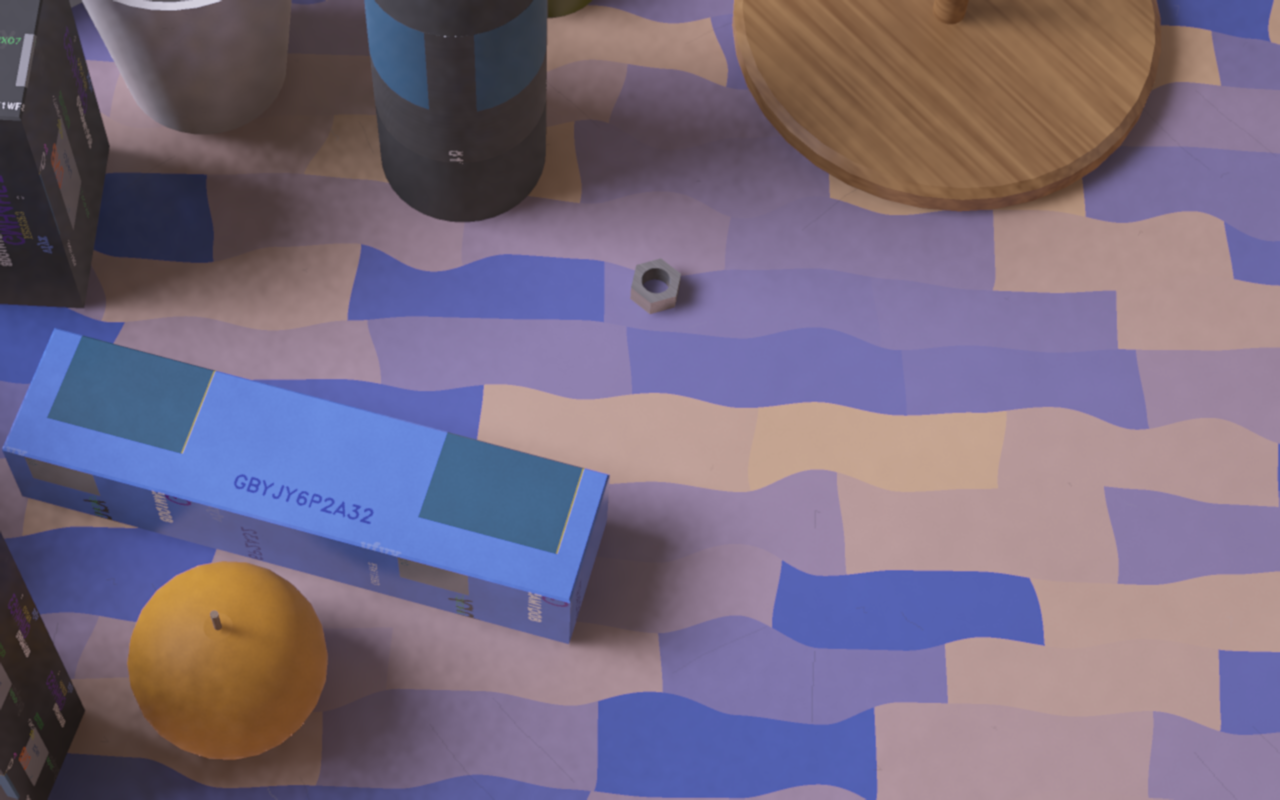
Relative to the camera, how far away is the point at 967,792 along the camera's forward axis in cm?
80.5

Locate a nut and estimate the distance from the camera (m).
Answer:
[655, 273], 0.882 m

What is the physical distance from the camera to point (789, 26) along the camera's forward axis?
3.019 feet

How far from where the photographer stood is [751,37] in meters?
0.917

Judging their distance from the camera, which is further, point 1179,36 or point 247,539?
point 1179,36

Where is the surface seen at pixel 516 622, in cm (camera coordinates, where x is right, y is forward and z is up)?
(-4.0, 81.7, -7.3)

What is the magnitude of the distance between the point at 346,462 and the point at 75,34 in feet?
0.565

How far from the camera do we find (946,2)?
2.993ft

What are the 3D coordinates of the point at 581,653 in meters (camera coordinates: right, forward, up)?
(-0.019, 0.822, -0.083)

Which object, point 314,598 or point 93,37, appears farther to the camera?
point 93,37

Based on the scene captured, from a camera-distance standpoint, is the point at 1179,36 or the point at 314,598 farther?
the point at 1179,36

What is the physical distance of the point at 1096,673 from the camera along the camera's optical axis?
32.50 inches

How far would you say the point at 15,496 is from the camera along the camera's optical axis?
2.753 feet

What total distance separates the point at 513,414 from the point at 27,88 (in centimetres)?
19.8

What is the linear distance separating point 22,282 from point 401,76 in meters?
0.153

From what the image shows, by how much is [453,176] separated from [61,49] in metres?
0.139

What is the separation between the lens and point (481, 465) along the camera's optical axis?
0.809 m

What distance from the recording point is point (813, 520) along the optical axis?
0.846 metres
